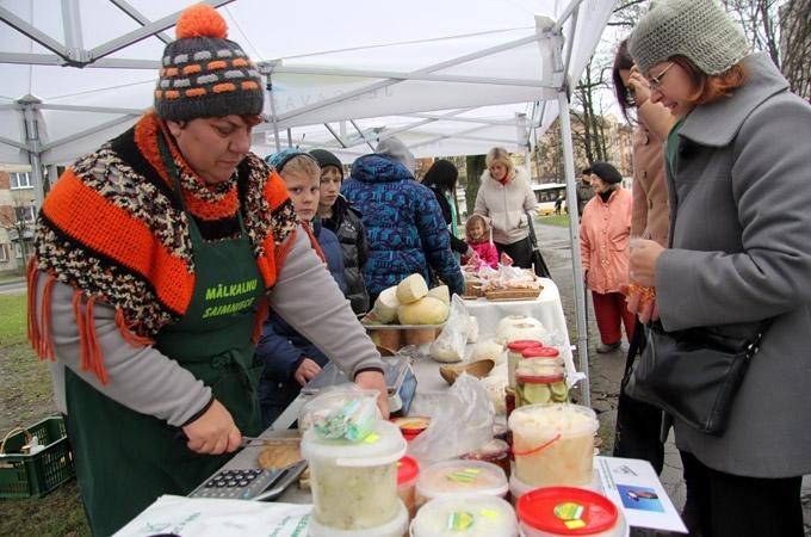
How far away does the black handbag seen at 694,374 sit from the point where this was shot? [m] About 1.72 m
Does the plastic food container seen at 354,479 measure less than 0.11 m from side to side? Return a boolean. False
Can you tell whether the black handbag seen at 694,374 is broader than 0.4 m? Return a boolean. False
Compute the norm of the vector from the dark trousers seen at 638,415 to the container with red lid seen at 407,482. [m] About 1.17 m
Say which is more distant from the camera: the plastic bag seen at 456,424 or the container with red lid seen at 407,482. The plastic bag
Which of these is closer to the viewer: the striped orange scarf seen at 143,238 or the plastic food container seen at 354,479? The plastic food container
